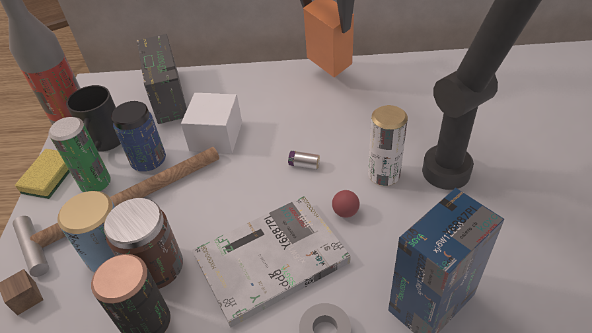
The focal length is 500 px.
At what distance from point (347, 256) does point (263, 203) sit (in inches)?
6.89

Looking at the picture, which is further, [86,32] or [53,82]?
[86,32]

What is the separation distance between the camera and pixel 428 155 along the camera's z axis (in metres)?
0.81

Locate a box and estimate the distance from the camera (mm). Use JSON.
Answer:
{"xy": [161, 78], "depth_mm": 901}

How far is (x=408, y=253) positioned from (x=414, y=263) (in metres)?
0.01

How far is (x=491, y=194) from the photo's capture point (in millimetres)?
791

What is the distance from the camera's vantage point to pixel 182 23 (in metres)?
1.09

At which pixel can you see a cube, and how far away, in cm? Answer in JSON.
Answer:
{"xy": [20, 292], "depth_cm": 67.9}

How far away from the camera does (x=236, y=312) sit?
2.164 feet

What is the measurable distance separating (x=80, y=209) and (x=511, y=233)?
0.62 meters

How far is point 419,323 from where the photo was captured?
615 millimetres

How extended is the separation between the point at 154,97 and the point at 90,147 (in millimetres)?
170

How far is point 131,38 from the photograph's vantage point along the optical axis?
111.9cm

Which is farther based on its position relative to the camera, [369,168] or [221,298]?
[369,168]

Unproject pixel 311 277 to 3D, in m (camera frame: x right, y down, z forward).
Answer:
(0.022, 0.155, 0.691)

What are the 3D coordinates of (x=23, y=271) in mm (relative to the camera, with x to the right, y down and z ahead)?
(-386, 148, 703)

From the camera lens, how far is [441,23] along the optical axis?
110.6 cm

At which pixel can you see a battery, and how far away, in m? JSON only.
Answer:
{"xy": [304, 160], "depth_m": 0.838}

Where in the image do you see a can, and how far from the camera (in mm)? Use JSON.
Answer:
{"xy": [87, 226], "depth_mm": 658}

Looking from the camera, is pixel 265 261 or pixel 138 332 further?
pixel 265 261

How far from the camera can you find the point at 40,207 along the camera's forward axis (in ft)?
2.73
